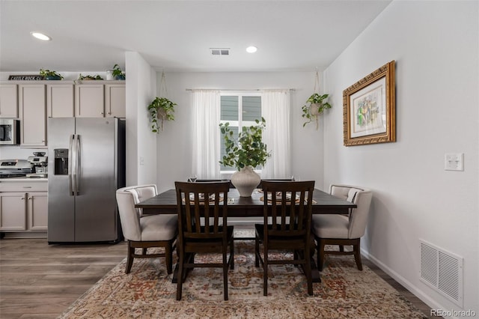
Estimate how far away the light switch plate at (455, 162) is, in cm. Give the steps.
Edge pixels: (444, 162), (463, 162)
True size ≈ 13.9 cm
Apparent size = 463 − 444 = 19 px
Focal length ≈ 230 px
Depth = focal length × true size ÷ apparent size = 230 × 13.9 ÷ 19 = 168.3 cm
